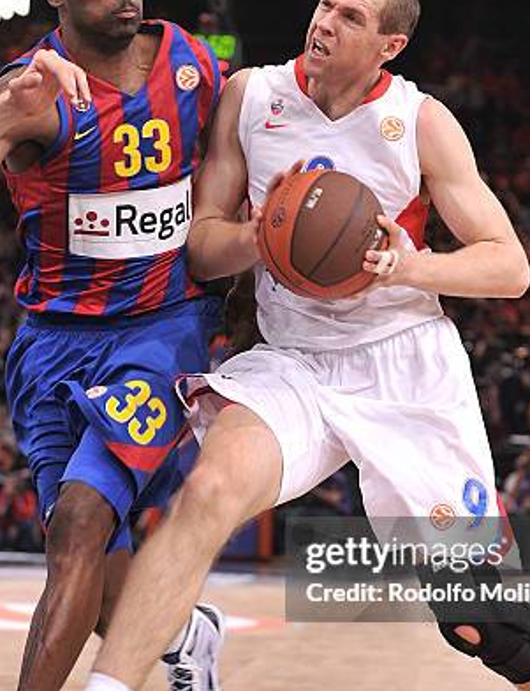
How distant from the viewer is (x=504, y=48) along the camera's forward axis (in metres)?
19.6

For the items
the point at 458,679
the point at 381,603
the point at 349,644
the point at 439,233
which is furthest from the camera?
the point at 439,233

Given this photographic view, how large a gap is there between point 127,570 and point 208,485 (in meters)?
0.45

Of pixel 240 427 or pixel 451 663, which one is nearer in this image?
pixel 240 427

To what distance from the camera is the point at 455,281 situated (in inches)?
147

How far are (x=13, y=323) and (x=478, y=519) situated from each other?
40.7ft

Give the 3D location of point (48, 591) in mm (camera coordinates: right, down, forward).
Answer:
(-494, 561, 3735)

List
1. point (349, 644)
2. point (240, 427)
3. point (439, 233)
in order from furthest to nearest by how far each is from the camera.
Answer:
1. point (439, 233)
2. point (349, 644)
3. point (240, 427)

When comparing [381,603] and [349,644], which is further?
[381,603]

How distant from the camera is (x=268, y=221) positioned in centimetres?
372

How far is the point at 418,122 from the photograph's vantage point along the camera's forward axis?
4030 millimetres

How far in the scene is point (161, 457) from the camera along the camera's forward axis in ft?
12.9

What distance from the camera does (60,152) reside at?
4046 mm

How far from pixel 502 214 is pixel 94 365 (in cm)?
107

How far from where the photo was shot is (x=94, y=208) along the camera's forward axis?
4095 mm

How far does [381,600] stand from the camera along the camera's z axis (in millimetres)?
9953

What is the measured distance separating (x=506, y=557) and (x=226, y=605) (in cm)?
609

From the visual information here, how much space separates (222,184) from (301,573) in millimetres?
7651

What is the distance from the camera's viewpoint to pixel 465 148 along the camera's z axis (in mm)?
4017

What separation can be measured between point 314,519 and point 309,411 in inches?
318

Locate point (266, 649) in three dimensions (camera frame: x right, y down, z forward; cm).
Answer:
(1, 147, 788)

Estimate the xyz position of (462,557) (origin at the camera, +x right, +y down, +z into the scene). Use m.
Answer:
(0.46, 0.50, 3.83)

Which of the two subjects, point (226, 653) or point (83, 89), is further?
point (226, 653)
